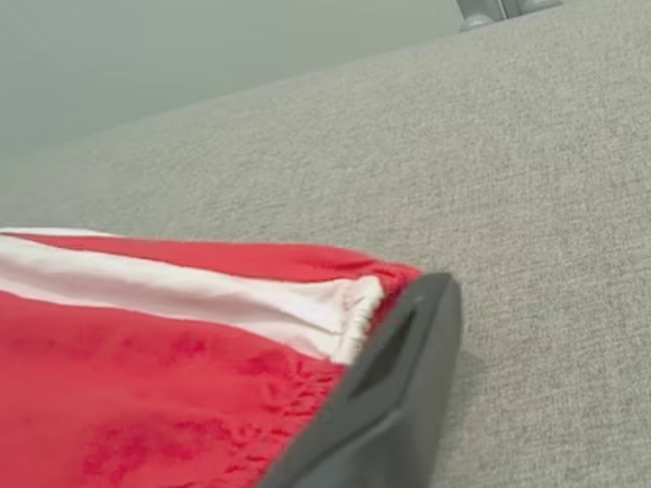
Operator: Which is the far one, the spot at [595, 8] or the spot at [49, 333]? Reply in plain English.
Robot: That would be the spot at [595, 8].
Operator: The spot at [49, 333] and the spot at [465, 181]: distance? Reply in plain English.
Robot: I get 0.138 metres.
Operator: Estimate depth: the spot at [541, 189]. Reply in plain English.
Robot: Looks like 0.246 metres.
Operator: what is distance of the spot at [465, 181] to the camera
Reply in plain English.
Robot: About 0.268 metres.
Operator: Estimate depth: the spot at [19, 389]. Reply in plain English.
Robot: Roughly 0.270 metres.
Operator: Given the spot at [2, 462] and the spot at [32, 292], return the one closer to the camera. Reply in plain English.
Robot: That would be the spot at [2, 462].
